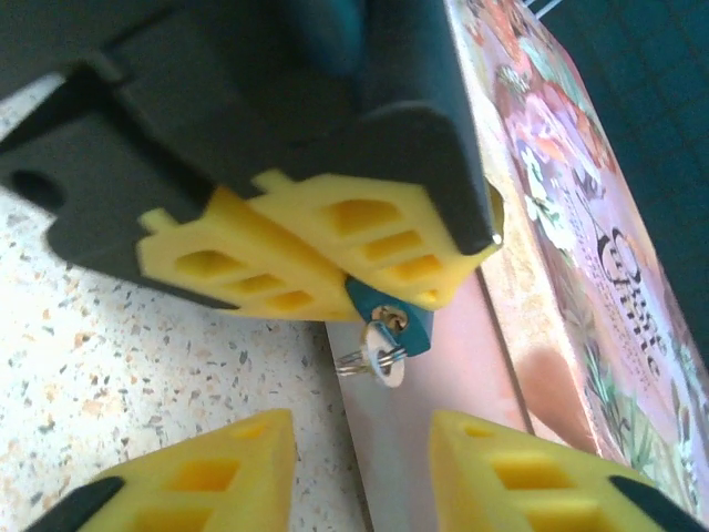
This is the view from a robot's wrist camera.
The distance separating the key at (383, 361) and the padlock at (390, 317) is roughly 9 mm.
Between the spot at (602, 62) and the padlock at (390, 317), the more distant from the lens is the spot at (602, 62).
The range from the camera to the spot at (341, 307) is 93 mm.
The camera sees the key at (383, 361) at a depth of 88 mm.
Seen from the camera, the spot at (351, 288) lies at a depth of 85 mm.
